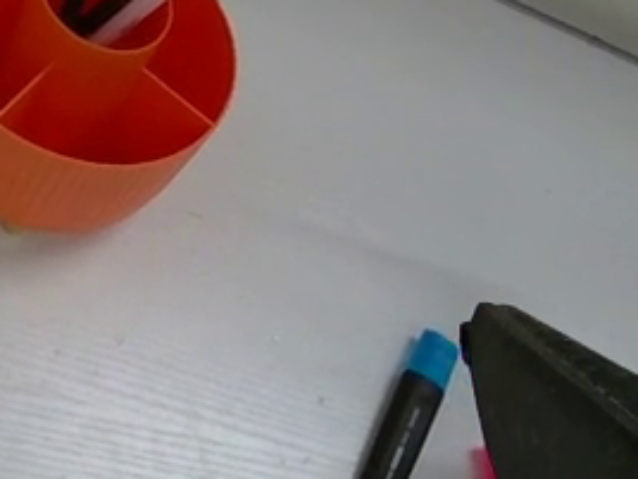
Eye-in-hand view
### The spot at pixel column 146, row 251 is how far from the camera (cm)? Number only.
49.2

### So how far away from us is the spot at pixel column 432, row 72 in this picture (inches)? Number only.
26.3

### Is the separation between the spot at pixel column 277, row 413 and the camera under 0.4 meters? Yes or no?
no

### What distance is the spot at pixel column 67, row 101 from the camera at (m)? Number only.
0.416

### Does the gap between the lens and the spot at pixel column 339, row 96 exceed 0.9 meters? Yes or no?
no

